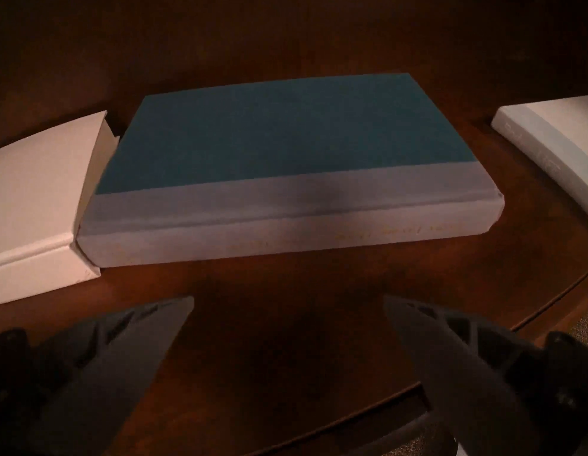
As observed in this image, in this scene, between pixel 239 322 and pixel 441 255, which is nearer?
pixel 239 322

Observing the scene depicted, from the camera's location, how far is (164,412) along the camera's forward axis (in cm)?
11.9

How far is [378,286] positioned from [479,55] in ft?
1.26

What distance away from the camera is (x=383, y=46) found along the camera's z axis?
0.970 feet

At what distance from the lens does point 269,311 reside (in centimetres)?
14.9

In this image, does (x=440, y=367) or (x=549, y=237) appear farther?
(x=549, y=237)

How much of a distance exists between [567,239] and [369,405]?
17.4 cm

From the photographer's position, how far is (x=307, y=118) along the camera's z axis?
8.03 inches

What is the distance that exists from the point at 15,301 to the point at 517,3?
60.7cm

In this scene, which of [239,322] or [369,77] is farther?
[369,77]

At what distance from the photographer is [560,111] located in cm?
23.3

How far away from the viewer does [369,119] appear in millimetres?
201

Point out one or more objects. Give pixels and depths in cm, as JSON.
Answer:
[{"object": "shelf", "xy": [319, 276], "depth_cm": 16.0}]

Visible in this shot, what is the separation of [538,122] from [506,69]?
0.17 meters

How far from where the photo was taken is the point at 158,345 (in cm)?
8.6

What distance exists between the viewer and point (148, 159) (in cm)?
18.1

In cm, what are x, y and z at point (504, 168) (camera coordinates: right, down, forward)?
(16.5, -4.6, 21.1)

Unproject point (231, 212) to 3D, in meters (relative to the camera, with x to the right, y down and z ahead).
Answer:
(-0.032, -0.008, 0.150)
